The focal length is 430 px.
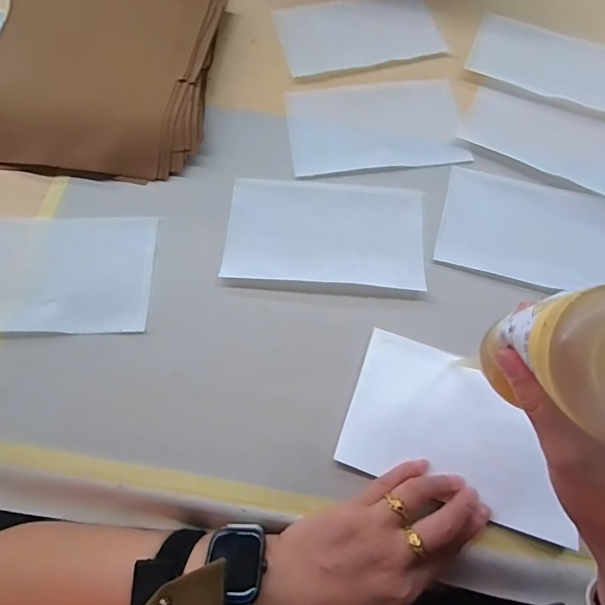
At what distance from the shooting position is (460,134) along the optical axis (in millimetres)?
438

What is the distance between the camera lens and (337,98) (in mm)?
448

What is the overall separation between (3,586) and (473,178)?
489 mm

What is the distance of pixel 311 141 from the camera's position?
429 millimetres

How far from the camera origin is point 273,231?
1.303 ft

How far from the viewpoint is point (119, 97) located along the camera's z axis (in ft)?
1.331

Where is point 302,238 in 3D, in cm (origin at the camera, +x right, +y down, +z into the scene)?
(0.1, -5.9, 39.5)

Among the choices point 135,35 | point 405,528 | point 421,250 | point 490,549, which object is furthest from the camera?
point 135,35

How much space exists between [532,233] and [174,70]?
1.234ft

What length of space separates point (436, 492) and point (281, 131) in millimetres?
353

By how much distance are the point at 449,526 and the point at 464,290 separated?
0.193 meters

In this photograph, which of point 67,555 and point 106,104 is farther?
point 106,104

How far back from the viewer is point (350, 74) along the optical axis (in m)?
0.457

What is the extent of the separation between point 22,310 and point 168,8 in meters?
0.343

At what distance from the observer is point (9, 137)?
40.9 cm

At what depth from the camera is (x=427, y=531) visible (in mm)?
271

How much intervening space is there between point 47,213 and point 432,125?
0.386 meters

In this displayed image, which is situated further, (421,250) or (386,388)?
(421,250)

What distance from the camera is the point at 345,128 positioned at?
1.423 ft

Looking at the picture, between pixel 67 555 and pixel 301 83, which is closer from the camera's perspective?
pixel 67 555

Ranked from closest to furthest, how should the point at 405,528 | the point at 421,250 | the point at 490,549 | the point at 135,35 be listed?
the point at 405,528
the point at 490,549
the point at 421,250
the point at 135,35

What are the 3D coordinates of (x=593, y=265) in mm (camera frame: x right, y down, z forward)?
(267, -33, 382)

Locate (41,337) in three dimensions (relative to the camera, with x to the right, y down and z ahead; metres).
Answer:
(-0.205, 0.028, 0.348)
